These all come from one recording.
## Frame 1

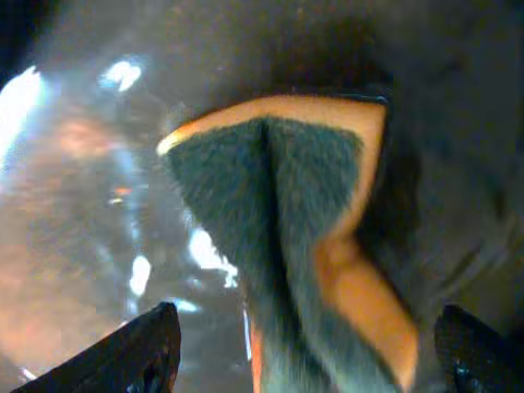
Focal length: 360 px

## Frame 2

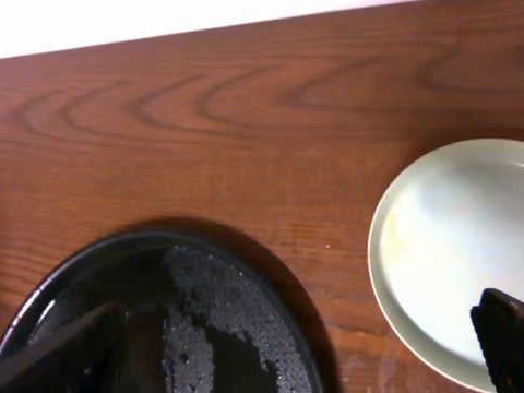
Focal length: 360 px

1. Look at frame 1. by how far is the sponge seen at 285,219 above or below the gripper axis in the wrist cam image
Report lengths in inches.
up 1.1
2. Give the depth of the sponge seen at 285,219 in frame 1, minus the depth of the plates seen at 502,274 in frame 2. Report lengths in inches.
-7.2
